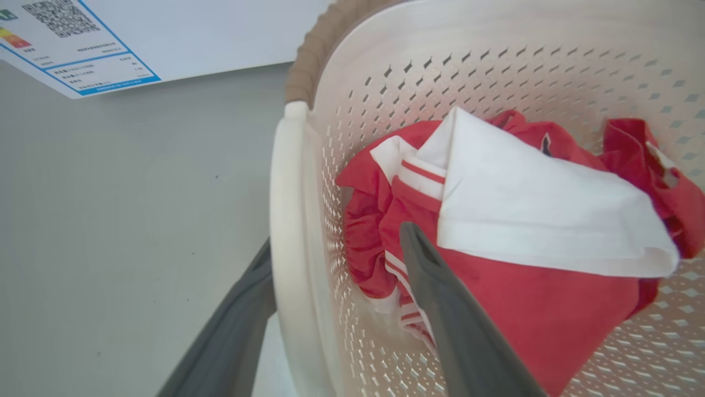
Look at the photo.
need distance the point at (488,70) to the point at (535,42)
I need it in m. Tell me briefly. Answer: roughly 0.029 meters
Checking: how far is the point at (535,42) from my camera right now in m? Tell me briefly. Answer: Roughly 0.156 meters.
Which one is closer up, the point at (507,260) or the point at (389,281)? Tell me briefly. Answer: The point at (507,260), I think.
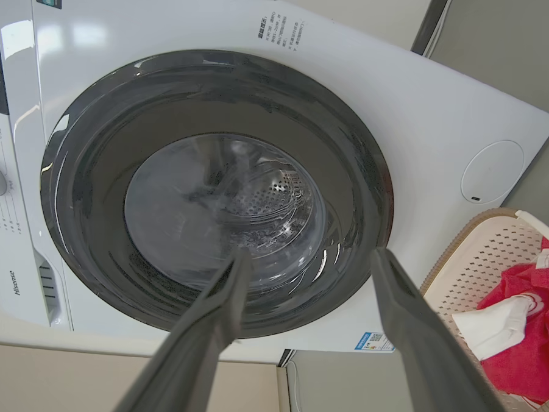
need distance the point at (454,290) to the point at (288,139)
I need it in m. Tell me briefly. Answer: roughly 0.359 meters
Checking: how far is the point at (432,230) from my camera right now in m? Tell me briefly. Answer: Roughly 0.469 meters.
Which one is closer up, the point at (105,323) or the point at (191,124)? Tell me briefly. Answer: The point at (191,124), I think.
